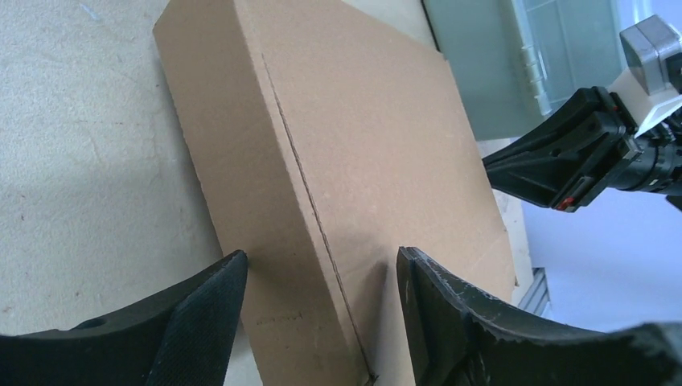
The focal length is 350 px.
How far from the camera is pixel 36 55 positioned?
15.0cm

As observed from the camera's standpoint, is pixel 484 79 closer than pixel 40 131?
No

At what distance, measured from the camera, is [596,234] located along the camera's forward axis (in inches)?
26.39

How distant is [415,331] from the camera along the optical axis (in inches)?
5.20

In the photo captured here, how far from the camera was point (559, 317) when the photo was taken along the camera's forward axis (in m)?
0.74

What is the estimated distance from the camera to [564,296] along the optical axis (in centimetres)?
72.6

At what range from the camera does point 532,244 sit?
0.75 meters

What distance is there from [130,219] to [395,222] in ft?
0.44

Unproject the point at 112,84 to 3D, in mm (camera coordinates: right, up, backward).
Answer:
(-116, 55, -170)

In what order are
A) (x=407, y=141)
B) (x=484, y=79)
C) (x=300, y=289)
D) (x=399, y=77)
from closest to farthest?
(x=300, y=289) → (x=407, y=141) → (x=399, y=77) → (x=484, y=79)

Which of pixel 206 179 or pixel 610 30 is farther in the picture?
pixel 610 30

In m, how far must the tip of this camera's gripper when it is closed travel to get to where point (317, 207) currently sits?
0.02

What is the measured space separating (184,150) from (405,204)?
0.423 ft

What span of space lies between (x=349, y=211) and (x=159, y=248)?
103 millimetres

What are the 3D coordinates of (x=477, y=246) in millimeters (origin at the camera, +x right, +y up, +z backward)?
(104, -40, -275)

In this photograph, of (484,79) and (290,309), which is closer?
(290,309)

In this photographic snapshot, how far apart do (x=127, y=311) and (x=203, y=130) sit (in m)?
0.10

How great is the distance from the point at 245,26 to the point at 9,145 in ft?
0.35

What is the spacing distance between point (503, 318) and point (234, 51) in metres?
0.14

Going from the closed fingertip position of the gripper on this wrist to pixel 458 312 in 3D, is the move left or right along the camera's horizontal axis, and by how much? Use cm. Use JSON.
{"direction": "right", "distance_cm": 3.6}

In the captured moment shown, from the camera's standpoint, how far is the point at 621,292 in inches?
26.07

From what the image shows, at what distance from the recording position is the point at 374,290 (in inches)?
6.00

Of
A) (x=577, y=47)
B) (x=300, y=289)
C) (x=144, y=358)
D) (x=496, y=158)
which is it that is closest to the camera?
(x=144, y=358)

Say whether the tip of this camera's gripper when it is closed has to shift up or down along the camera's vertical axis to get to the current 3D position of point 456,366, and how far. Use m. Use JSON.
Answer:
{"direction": "down", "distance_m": 0.021}

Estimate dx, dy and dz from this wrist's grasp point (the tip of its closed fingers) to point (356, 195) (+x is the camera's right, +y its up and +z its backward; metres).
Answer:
(0.013, 0.025, -0.015)

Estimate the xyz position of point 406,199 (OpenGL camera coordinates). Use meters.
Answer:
(0.035, -0.002, -0.202)

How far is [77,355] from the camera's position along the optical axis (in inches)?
2.18
